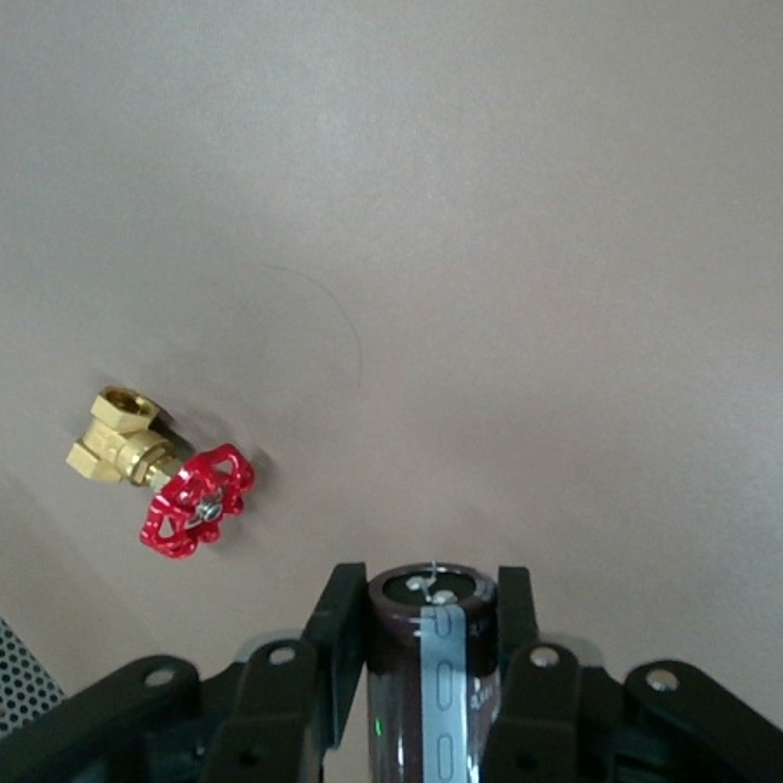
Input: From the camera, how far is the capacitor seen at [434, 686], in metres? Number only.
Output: 0.137
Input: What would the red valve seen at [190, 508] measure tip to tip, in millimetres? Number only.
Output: 48
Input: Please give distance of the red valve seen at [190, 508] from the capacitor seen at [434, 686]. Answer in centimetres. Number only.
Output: 16.1
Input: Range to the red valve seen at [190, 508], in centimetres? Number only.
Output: 26.1
